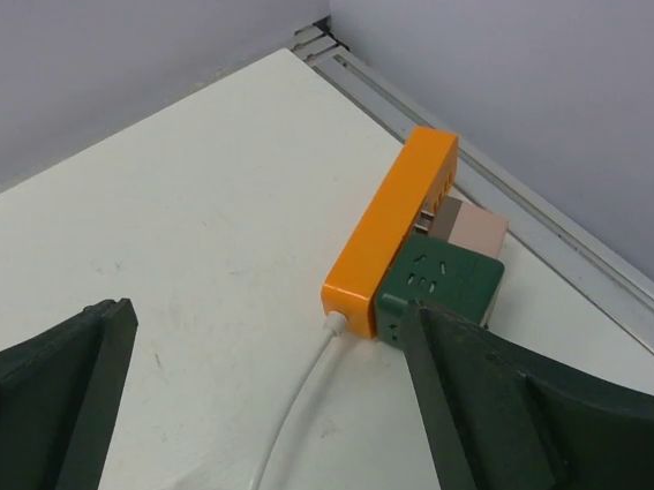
Q1. Where in the image do you see a green plug, and how far from the camera (in cm)?
A1. 440,281, 29 cm

Q2. Do you have the metal rail in sight?
A2. yes

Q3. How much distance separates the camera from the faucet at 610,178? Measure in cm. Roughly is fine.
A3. no faucet in view

Q4. At which pixel can you see an orange socket strip, and how far away, in cm?
A4. 391,232, 32 cm

